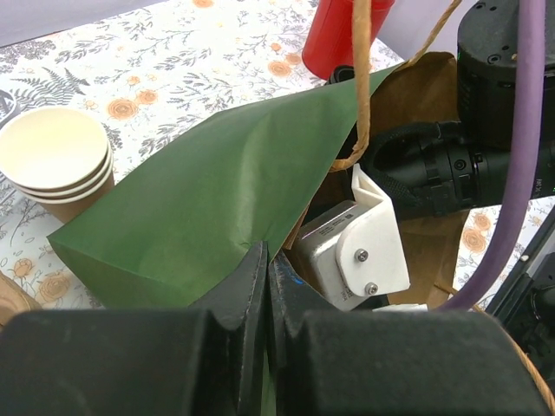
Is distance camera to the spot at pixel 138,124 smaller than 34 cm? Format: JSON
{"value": false}

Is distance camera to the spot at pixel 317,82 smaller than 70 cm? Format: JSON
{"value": true}

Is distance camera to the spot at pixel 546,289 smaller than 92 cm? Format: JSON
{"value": true}

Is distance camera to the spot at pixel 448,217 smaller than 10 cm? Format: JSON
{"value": false}

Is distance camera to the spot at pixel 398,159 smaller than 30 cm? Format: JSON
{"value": true}

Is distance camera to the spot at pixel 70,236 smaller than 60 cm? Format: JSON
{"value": true}

